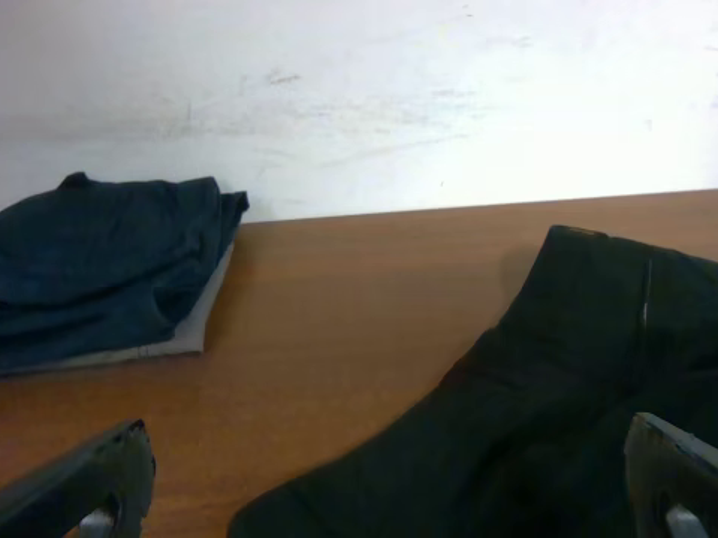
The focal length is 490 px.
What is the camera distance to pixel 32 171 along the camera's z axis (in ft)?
1.901

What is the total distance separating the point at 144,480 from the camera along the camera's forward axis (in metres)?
0.096

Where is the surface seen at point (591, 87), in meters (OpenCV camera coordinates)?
(0.281, -0.220, 0.565)

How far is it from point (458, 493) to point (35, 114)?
0.575 m

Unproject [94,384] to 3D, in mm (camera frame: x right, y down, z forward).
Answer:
(-199, 88, 379)

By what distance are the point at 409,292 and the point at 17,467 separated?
31.7 cm

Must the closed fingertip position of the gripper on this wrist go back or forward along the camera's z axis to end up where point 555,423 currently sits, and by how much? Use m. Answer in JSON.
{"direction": "forward", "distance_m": 0.214}

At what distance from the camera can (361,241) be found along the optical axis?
0.561 meters

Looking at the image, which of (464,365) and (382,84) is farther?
(382,84)

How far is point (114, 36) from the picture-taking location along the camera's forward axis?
1.697 feet

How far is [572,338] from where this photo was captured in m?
0.379

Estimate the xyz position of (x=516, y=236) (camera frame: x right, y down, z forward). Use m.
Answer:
(0.182, -0.037, 0.549)

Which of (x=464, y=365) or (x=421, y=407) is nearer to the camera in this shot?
(x=421, y=407)

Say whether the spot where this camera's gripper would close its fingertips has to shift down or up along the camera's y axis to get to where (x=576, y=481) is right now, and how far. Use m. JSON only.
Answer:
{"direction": "down", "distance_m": 0.087}

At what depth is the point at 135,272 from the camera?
17.05 inches

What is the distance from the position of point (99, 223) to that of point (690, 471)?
544 millimetres

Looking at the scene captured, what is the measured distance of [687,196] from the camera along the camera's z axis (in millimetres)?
617

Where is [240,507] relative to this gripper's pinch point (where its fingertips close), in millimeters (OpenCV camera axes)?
(-73, 102, 185)

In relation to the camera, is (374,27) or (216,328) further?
(374,27)

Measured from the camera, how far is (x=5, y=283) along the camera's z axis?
0.413m

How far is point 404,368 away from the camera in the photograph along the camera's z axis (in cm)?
37.0

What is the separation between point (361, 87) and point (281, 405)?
372 millimetres

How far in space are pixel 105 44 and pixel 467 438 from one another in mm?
523

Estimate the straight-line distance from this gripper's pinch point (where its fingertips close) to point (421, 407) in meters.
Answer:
0.249

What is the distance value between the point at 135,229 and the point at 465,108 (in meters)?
0.388

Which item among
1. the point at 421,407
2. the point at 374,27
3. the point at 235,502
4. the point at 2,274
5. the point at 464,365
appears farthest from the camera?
the point at 374,27

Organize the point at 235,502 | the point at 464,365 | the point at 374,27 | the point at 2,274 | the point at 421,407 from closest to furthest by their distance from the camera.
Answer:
1. the point at 235,502
2. the point at 421,407
3. the point at 464,365
4. the point at 2,274
5. the point at 374,27
